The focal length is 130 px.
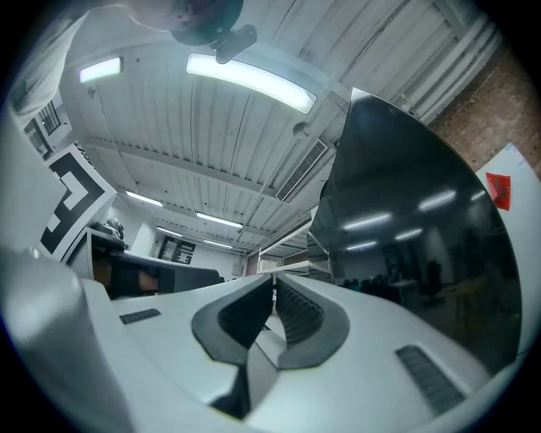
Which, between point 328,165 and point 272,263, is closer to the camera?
point 328,165

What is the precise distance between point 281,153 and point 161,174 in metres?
2.60

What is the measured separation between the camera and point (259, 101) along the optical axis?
1.15 metres

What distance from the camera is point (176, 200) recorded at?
3028 millimetres

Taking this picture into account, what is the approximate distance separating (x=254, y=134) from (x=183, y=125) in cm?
104.7

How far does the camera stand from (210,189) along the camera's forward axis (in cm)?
256.4

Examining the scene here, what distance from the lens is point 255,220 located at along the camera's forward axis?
11.859ft

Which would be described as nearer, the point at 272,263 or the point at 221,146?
the point at 221,146

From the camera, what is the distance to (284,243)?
6.674 ft

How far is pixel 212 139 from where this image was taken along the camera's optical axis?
1588 mm

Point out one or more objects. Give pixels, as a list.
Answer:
- screen (406, 212)

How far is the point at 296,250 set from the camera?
2358mm

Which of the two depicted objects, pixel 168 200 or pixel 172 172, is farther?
pixel 168 200

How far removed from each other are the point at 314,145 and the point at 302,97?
0.62 meters

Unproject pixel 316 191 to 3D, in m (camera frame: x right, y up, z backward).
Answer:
(0.649, 0.361, -1.869)

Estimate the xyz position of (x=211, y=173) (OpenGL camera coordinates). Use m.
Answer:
(-1.066, 0.714, -2.015)

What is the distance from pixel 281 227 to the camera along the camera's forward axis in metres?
3.85

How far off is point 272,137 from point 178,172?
1976mm
